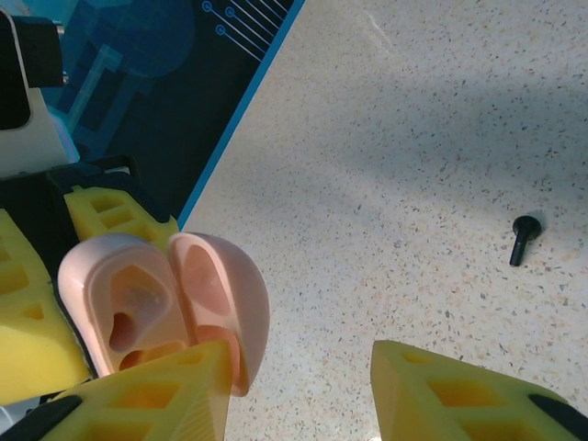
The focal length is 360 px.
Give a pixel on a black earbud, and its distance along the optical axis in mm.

(524, 237), 217 mm

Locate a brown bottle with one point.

brown bottle not found

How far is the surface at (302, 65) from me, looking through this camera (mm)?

560 mm

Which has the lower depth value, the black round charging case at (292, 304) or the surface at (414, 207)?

not found

